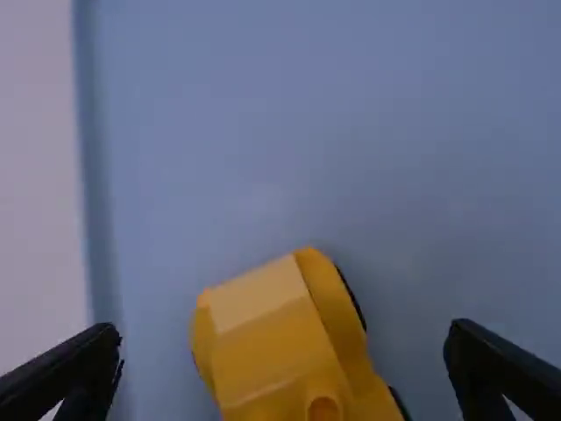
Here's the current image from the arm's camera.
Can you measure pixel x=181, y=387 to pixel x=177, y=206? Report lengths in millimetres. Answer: 79 millimetres
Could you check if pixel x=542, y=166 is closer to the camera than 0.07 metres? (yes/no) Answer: No
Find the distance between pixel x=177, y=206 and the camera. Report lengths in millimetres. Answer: 162 millimetres
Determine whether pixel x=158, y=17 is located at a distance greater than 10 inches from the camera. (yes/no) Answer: No
